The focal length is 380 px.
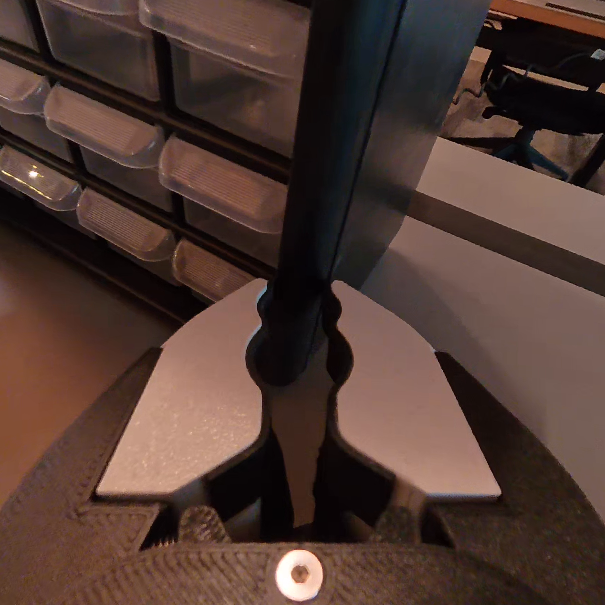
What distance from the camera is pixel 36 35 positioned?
0.464 ft

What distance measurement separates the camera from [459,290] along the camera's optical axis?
0.273m

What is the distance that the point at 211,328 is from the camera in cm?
10.2

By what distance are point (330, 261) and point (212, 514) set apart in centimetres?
8.9

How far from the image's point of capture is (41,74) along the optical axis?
15.3 cm

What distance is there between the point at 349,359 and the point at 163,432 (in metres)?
0.045

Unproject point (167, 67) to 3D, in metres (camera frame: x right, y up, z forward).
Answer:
(-0.043, 0.075, 0.124)

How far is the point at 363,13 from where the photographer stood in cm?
8.1

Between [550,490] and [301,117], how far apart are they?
9.5cm

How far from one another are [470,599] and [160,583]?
3.9cm

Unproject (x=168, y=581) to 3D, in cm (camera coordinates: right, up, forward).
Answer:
(-1.7, -3.6, 4.8)

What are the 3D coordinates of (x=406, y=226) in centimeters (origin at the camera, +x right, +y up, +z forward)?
(8.6, 6.2, 31.9)

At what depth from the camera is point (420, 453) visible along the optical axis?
0.229ft

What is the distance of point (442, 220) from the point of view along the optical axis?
13.13 inches

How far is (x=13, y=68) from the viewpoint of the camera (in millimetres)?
158

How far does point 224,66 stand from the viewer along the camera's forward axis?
0.115 m
